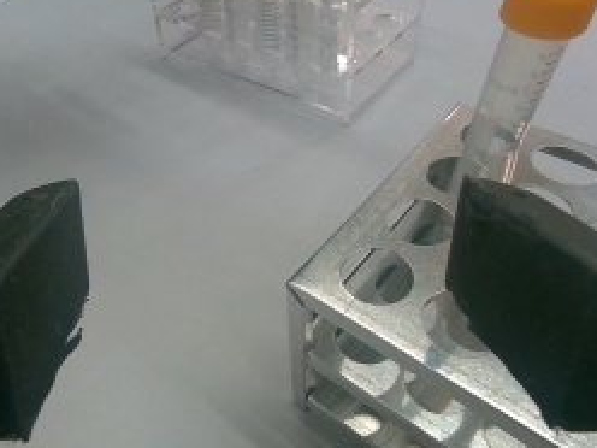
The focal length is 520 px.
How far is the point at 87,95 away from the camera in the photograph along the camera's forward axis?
0.33 m

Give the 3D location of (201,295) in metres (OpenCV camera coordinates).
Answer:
(-0.043, 0.031, 0.226)

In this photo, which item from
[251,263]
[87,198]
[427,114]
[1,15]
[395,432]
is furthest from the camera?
[1,15]

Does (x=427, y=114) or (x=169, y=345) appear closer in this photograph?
(x=169, y=345)

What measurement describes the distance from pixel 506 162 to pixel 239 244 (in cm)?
12.1

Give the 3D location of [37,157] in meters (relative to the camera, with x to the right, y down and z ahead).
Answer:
(-0.154, -0.039, 0.289)

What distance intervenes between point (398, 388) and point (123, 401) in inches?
4.12

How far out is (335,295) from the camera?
0.457 feet

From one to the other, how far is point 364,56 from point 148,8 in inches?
8.68

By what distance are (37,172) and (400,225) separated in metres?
0.22

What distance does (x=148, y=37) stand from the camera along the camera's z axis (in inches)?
15.05

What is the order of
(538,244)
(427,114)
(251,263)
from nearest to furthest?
(538,244)
(251,263)
(427,114)

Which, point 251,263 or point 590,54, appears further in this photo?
point 590,54

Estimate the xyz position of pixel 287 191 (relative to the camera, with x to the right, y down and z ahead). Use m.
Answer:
(-0.006, -0.017, 0.269)

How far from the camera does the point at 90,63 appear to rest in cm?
35.8

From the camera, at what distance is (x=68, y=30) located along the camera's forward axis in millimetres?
393

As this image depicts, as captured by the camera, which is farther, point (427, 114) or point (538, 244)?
point (427, 114)

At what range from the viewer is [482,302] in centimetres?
9.9

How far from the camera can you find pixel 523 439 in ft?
0.39

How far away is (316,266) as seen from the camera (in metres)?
0.15

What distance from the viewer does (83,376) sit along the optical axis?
19.9 cm

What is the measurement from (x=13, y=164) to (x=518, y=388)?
27.8cm

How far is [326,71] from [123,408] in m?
0.20
